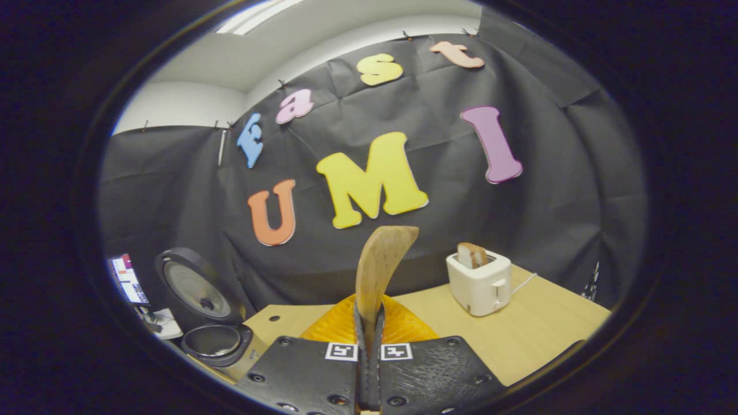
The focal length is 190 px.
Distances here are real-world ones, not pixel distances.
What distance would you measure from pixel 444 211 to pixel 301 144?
26.43 inches

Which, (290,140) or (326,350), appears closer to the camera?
(326,350)

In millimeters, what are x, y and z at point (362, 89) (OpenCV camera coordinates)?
(-15, -643, 604)

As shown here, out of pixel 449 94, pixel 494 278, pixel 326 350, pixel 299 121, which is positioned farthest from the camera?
pixel 299 121

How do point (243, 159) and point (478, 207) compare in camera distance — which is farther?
point (243, 159)

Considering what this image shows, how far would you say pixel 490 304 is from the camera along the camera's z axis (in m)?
0.359

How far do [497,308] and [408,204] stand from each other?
17.71 inches

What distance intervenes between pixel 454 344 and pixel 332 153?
0.743 m

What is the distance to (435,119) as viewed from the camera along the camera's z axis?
1.698 ft

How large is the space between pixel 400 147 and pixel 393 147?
0.026 meters

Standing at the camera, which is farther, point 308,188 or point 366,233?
point 308,188

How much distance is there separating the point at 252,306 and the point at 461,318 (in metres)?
1.179

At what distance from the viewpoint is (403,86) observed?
0.540m

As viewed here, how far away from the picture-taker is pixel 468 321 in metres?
0.397

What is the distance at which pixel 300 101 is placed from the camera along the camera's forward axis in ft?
2.411

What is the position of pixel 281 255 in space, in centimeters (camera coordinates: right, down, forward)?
(-39.5, 16.3, 81.6)

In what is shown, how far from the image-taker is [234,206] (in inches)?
37.49

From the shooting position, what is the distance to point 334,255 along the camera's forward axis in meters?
0.715

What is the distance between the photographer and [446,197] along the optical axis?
54.7 centimetres

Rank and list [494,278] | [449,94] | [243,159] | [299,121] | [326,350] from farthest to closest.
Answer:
[243,159] > [299,121] > [449,94] > [494,278] > [326,350]

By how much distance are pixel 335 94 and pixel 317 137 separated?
26.1cm

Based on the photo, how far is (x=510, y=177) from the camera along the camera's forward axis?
18.01 inches

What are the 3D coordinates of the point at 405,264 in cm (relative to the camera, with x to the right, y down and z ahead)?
(13.7, 15.4, 63.3)
